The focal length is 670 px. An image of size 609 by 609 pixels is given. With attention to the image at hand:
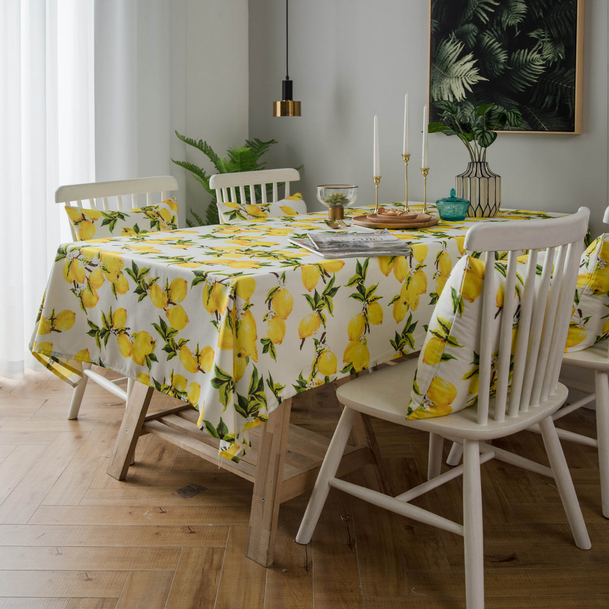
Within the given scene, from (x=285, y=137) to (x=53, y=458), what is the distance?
219 cm

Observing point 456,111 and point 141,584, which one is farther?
point 456,111

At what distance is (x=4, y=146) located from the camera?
281cm

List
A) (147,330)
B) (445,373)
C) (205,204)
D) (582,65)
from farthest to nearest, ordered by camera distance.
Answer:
(205,204) > (582,65) > (147,330) > (445,373)

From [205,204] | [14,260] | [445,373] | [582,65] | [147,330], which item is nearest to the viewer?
[445,373]

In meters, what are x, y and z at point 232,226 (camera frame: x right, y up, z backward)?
(-0.24, 0.26, -2.23)

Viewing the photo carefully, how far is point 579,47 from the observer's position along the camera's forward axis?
8.05 feet

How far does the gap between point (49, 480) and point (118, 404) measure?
66 centimetres

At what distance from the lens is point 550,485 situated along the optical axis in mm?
2043

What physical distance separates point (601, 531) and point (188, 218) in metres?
2.65

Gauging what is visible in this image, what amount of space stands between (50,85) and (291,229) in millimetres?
1500

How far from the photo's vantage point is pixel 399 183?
3178 mm

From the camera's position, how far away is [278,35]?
143 inches

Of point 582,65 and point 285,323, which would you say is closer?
point 285,323

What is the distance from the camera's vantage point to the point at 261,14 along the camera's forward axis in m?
3.72

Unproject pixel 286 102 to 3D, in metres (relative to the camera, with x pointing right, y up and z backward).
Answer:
(-0.09, 1.01, -3.35)

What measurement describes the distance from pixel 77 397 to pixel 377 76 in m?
1.98

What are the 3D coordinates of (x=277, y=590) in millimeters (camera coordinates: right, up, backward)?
(-62, -666, -1561)

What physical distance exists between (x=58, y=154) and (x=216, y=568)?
2.11m

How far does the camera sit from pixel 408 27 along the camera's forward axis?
119 inches

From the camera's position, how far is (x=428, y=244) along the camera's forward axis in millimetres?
1840

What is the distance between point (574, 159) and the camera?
2555 mm
